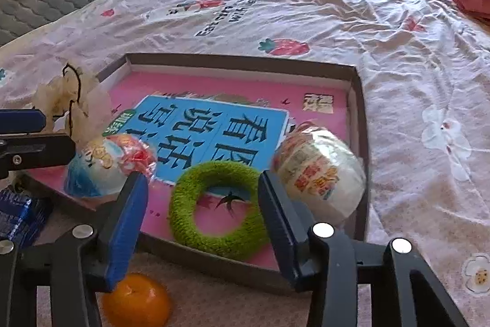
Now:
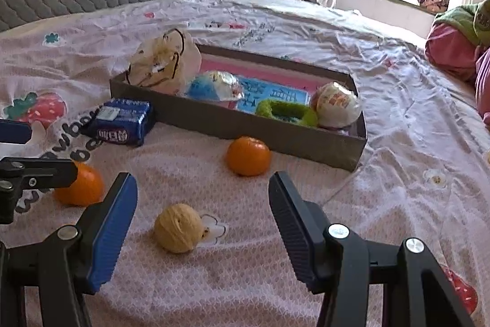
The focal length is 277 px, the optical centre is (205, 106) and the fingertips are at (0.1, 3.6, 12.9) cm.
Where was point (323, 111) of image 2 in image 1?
[291, 191]
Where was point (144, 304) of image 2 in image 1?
out of view
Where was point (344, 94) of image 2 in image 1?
[327, 166]
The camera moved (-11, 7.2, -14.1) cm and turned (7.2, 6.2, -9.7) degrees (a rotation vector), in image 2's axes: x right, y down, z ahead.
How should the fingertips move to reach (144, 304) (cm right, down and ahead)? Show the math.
In image 1: out of view, so can't triangulate
Depth by eye ≈ 12.3 cm
Right of the camera ≈ -3.4 cm
Down from the camera ≈ 11.1 cm
Offset = (right, down, depth) - fingertips = (-3.4, 11.1, 12.3) - (0.1, 3.6, 12.9) = (-3.5, 7.5, -0.6) cm
Between the fingers? no
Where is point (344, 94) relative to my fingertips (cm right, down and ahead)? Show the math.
In image 1: (327, 166)
Lens distortion: noticeable, but triangulation still works here
With the camera's turn undone = (327, 166) rotated by (-7.2, -6.2, 9.7) degrees = (282, 218)
Parallax in y = 218 - 94 = 124 px
Pixels from centre = 218 - 106 = 112 px
Depth = (focal length * move down - pixels from centre * move ahead) / parallax = (277 * 7.2 - 112 * (-14.1)) / 124 = (1994.4 - (-1579.2)) / 124 = 3573.6 / 124 = 28.8 cm
Right of the camera ≈ 15.9 cm
Down from the camera ≈ -1.4 cm
Offset = (right, down, depth) - fingertips = (15.9, -1.4, 28.8) - (0.1, 3.6, 12.9) = (15.8, -5.0, 15.9) cm
Between the fingers? no
